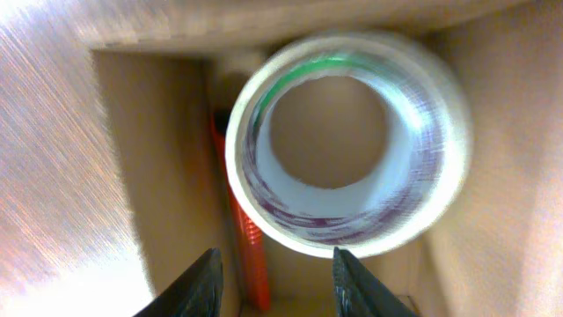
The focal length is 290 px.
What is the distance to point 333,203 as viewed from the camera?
0.169 meters

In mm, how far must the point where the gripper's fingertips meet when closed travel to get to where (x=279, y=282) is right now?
141

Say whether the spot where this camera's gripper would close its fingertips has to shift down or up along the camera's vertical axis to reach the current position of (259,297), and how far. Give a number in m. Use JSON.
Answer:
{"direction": "down", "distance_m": 0.072}

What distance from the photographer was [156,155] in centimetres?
13.0

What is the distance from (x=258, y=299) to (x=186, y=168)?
4.98 inches

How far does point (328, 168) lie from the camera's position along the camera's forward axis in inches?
7.60

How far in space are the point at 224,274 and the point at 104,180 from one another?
11.2 centimetres

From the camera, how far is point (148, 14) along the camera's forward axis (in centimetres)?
17.3

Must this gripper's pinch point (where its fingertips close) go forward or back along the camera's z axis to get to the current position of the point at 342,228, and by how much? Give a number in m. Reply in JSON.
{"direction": "forward", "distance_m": 0.043}

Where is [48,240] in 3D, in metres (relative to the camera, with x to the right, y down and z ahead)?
(-0.186, 0.067, 0.229)

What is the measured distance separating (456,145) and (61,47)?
233 millimetres

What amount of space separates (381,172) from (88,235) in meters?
0.226

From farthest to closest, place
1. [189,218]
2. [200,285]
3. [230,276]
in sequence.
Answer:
[230,276], [189,218], [200,285]

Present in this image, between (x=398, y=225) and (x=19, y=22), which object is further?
(x=19, y=22)

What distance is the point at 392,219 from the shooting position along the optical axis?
13.0 centimetres

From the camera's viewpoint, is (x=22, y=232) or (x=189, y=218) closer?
(x=189, y=218)

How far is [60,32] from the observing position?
0.590 ft

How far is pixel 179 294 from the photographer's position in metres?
0.064

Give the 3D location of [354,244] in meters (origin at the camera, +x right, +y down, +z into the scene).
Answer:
(0.033, 0.038, 0.125)

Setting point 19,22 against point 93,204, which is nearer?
point 19,22

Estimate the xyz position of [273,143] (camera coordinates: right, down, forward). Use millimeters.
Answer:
(-4, -9, 191)

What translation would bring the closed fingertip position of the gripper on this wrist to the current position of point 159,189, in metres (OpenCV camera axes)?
(-0.055, -0.020, 0.036)

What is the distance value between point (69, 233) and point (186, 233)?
0.142 meters

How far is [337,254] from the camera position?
89mm

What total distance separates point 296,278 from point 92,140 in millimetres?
181

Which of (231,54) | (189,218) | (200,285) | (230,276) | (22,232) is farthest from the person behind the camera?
(22,232)

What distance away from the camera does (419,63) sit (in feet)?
0.367
